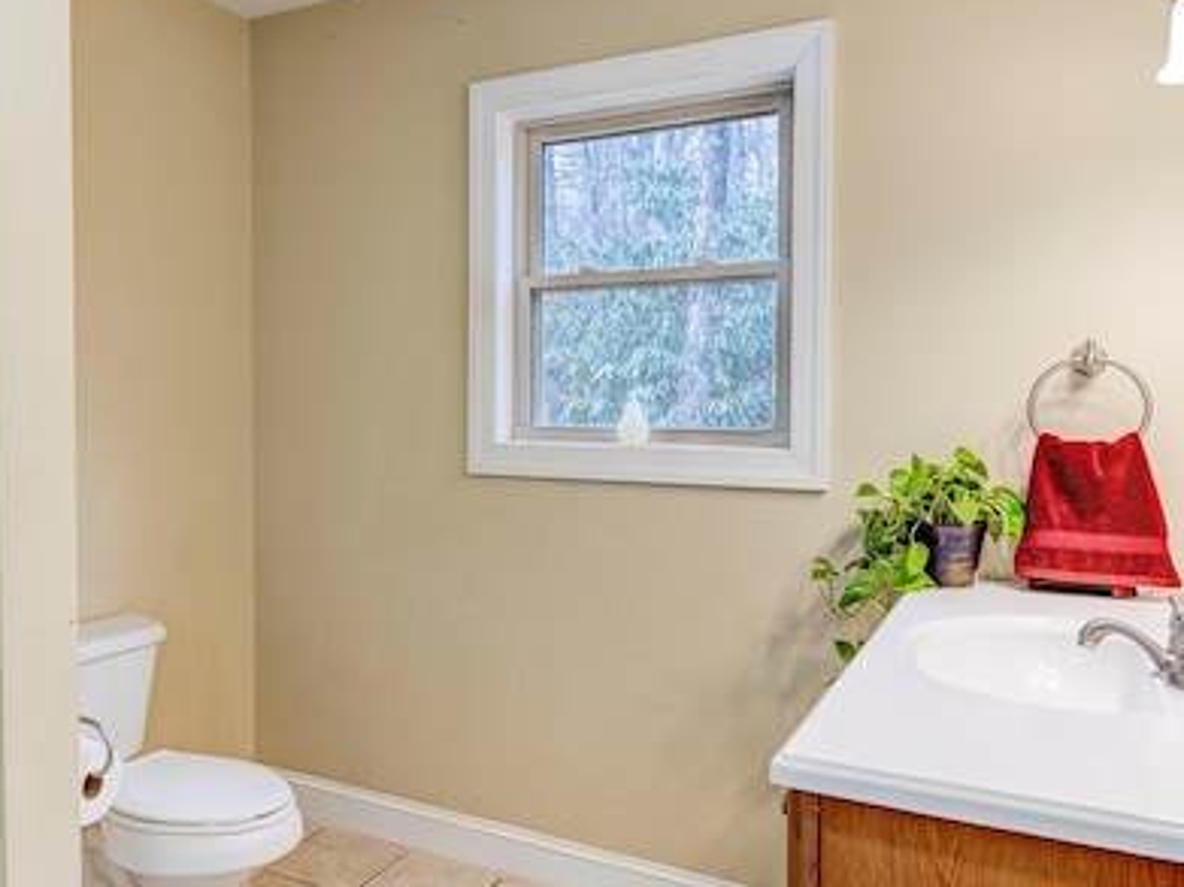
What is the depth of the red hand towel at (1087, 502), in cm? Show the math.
Opposite edges: (1014, 569), (1177, 569)
True span ≈ 30.1 cm
Span in the image = 1177 - 1014 = 163 px
Focal length ≈ 930 px
Depth = focal length * true span / span in the image = 930 * 30.1 / 163 = 171.7 cm
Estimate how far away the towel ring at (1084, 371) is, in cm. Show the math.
Opposite edges: (1025, 399), (1153, 399)
True span ≈ 24.6 cm
Span in the image = 1153 - 1025 = 128 px
Depth = focal length * true span / span in the image = 930 * 24.6 / 128 = 178.7 cm
